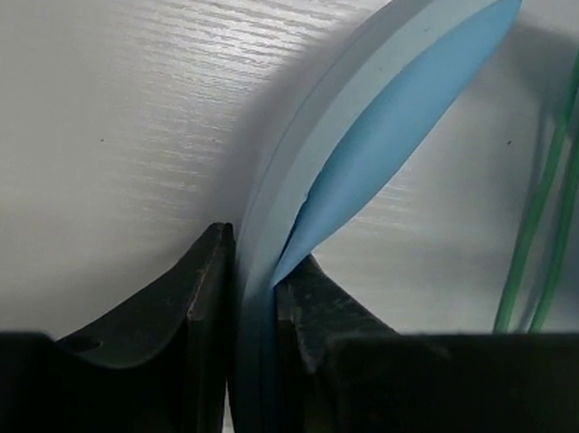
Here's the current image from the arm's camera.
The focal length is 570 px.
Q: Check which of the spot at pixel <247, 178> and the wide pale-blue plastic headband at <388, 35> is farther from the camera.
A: The spot at pixel <247, 178>.
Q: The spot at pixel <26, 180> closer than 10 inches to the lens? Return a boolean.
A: True
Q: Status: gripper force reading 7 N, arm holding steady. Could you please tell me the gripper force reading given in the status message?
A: 7 N
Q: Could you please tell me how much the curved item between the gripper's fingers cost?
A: Sorry, the photo can't show its price.
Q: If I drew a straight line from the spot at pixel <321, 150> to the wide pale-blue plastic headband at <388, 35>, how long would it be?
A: 0.9 inches.
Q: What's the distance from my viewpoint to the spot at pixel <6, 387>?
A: 1.3 inches.
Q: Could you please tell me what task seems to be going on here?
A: Gripping a curved pale-blue item
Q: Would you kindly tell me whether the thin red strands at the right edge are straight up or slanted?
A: The thin strands at the right edge are green rather than red, and they are slanted.
